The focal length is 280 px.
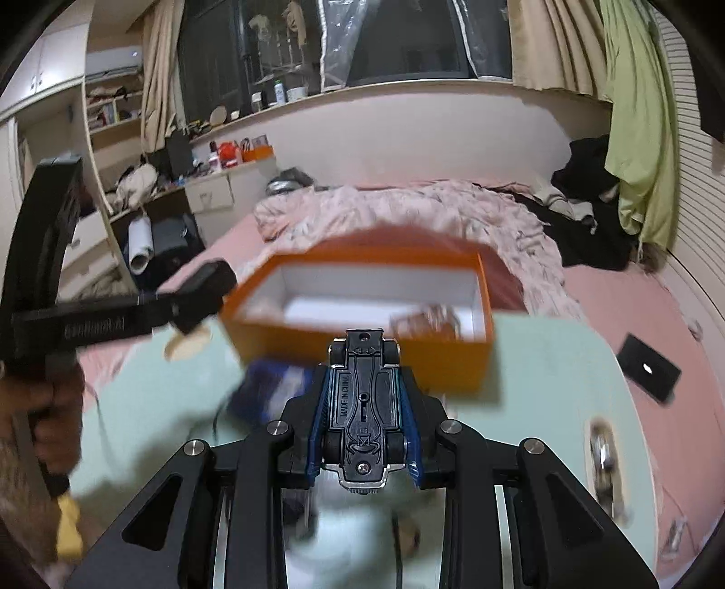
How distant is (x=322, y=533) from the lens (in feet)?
0.412

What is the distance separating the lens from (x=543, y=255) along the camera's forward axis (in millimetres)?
636

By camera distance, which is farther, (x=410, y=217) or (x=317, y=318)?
(x=410, y=217)

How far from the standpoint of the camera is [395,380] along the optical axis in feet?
0.335

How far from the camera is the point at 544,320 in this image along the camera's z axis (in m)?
0.254

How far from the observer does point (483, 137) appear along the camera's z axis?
40.73 inches

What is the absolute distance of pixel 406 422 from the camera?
3.34 inches

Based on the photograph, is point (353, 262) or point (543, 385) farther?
point (353, 262)

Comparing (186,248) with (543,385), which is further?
(186,248)

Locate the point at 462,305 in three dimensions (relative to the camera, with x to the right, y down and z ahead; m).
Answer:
(0.111, 0.000, 0.293)

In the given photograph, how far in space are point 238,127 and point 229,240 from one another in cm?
73.9

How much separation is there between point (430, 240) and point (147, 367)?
0.423 meters

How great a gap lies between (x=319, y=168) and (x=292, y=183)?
160 mm

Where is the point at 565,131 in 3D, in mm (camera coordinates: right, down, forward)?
(957, -816, 856)

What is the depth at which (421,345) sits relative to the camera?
0.178 meters

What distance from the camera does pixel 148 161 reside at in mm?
1306

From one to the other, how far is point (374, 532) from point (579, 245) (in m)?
0.916
